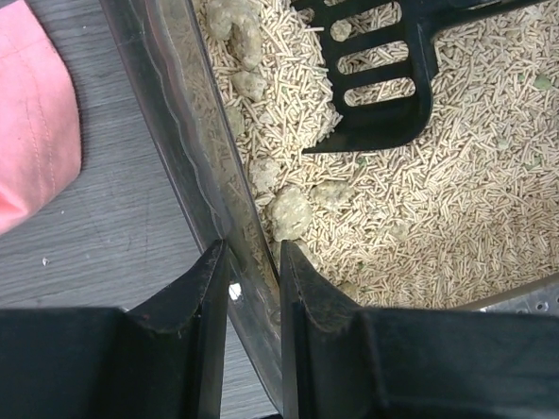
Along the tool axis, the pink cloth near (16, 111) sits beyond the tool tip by 7 centimeters.
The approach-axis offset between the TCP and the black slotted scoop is 5 centimeters.
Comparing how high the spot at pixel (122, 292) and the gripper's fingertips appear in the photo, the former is lower.
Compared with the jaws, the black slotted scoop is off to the right.
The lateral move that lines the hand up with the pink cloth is 12 centimeters to the left.
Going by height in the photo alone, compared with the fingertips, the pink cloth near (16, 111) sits higher.
